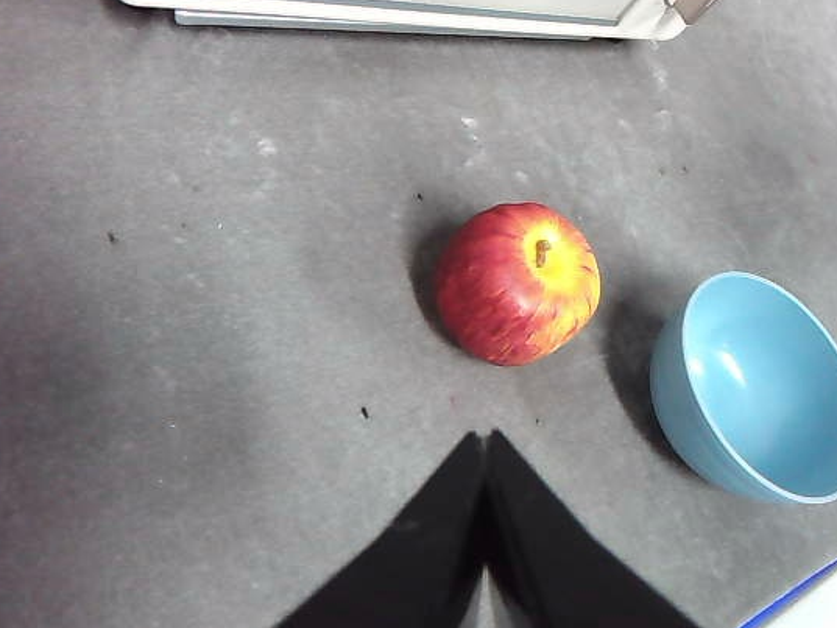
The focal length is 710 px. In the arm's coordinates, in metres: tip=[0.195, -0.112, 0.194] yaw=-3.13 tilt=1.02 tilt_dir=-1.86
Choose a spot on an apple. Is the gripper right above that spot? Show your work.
Apple: pixel (516, 271)
Where the gripper would land: (274, 617)
Offset right in the picture ≈ 0.069 m
Offset up in the picture ≈ 0.130 m
Picture right, in the arm's axes = (cos(yaw), sin(yaw)) = (cos(-3.13), sin(-3.13)) = (-1.000, -0.012)
Picture up, in the arm's axes = (-sin(yaw), cos(yaw)) = (0.012, -1.000)
Move = offset right · picture right + offset up · picture up = 0.069 · (-1.000, -0.012) + 0.130 · (0.012, -1.000) = (-0.067, -0.131) m
Target = tip + move = (0.195, -0.112) + (-0.067, -0.131) = (0.128, -0.243) m
Distance to move = √((-0.067)² + (-0.131)²) = 0.147 m
Lined up (within 0.02 m)? 0.147 ≥ 0.02, so no
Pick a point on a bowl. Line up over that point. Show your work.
Bowl: pixel (752, 384)
Where the gripper would land: (274, 617)
Offset right in the picture ≈ 0.256 m
Offset up in the picture ≈ 0.140 m
Picture right, in the arm's axes = (cos(yaw), sin(yaw)) = (cos(-3.13), sin(-3.13)) = (-1.000, -0.012)
Picture up, in the arm's axes = (-sin(yaw), cos(yaw)) = (0.012, -1.000)
Move = offset right · picture right + offset up · picture up = 0.256 · (-1.000, -0.012) + 0.140 · (0.012, -1.000) = (-0.254, -0.143) m
Target = tip + move = (0.195, -0.112) + (-0.254, -0.143) = (-0.059, -0.255) m
Distance to move = √((-0.254)² + (-0.143)²) = 0.291 m
Lined up before the move (within 0.02 m)? 0.291 ≥ 0.02, so no
